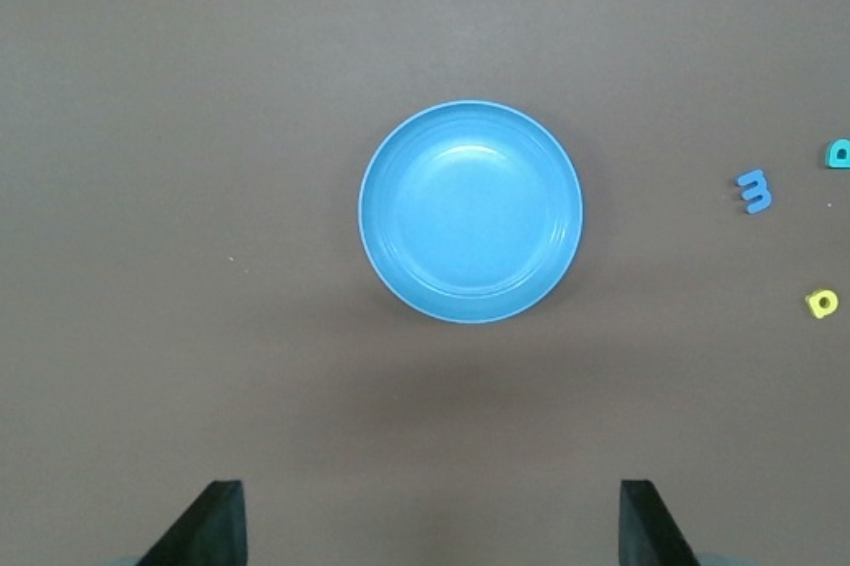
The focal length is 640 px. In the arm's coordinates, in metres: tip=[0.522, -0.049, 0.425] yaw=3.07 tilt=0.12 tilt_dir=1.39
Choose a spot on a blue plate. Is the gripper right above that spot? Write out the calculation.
Blue plate: at (471, 197)
Spot straight below the gripper: (469, 227)
Gap right in the picture ≈ 0.003 m
Gap up in the picture ≈ 0.027 m
Picture right, in the arm's axes = (cos(yaw), sin(yaw)) = (cos(3.07), sin(3.07)) = (-0.997, 0.072)
Picture up, in the arm's axes = (-sin(yaw), cos(yaw)) = (-0.072, -0.997)
Move = gap right · picture right + gap up · picture up = 0.003 · (-0.997, 0.072) + 0.027 · (-0.072, -0.997) = (-0.005, -0.027) m
Target = tip + move = (0.522, -0.049) + (-0.005, -0.027) = (0.517, -0.076) m
Distance to move = √((-0.005)² + (-0.027)²) = 0.027 m
Lined up (within 0.02 m)? 0.027 ≥ 0.02, so no
